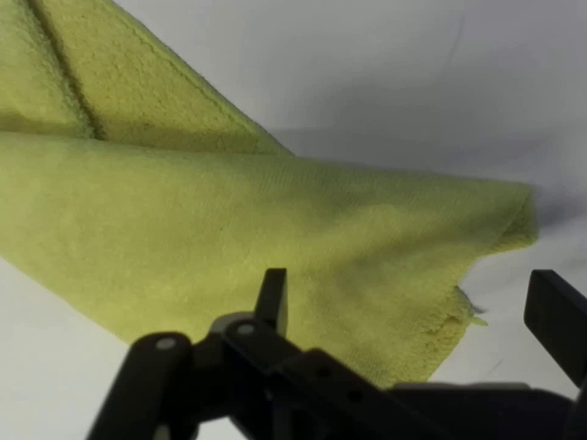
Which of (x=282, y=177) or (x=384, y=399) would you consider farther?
(x=282, y=177)

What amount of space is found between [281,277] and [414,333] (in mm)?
93

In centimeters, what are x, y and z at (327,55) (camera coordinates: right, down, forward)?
(1.5, -7.4, 20.1)

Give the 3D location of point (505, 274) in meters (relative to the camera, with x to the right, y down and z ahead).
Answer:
(0.096, 0.025, 0.197)

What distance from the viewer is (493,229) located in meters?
0.193

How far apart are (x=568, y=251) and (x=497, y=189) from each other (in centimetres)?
4.2

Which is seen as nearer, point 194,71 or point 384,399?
point 384,399

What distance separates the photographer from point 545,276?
144 mm

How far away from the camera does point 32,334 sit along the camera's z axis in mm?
254

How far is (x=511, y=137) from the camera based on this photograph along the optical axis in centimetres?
18.9

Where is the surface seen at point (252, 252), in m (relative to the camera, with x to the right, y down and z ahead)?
(-0.019, 0.015, 0.214)

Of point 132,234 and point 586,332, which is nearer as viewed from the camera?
point 586,332

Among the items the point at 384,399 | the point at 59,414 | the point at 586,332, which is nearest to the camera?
the point at 384,399

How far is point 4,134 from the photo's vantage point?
0.221m

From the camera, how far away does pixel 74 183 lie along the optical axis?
218 mm

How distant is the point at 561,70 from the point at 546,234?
0.229 ft

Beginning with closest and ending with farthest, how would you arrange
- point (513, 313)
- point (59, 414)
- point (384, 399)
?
point (384, 399) → point (513, 313) → point (59, 414)

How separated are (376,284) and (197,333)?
3.65 inches

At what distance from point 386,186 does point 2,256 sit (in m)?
0.194

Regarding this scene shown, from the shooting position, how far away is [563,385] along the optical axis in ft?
0.653

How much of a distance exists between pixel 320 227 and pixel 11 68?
0.166 m

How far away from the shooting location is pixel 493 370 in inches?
8.03

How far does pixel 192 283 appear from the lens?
0.220m
